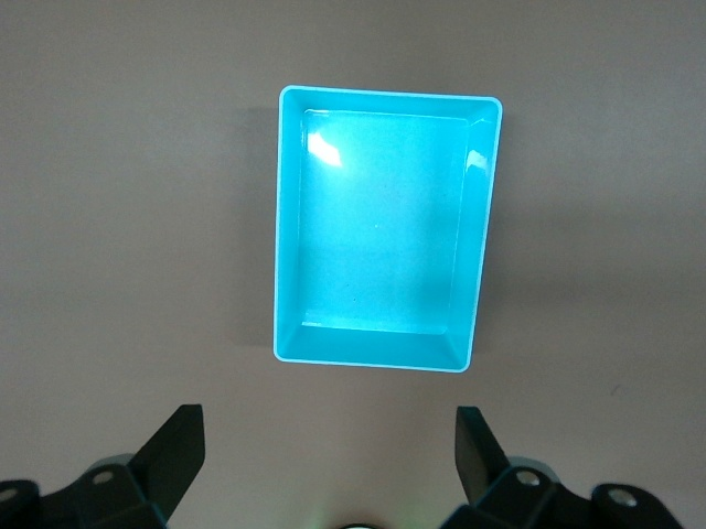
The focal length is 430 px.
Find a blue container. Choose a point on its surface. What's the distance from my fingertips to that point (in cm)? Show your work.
Where the fingertips would meet: pixel (329, 430), depth ≈ 16.4 cm
Blue container: pixel (386, 175), depth ≈ 57.6 cm
Forward = object depth − fingertip depth = 57.6 − 16.4 = 41.2 cm
Right of the fingertips ≈ 5.1 cm
Down from the fingertips ≈ -18.8 cm
Distance = √(forward² + right² + down²) = √(41.2² + 5.1² + (-18.8)²) = 45.6 cm
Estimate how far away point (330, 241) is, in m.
0.596
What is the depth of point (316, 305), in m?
0.616
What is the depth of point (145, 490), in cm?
11.4
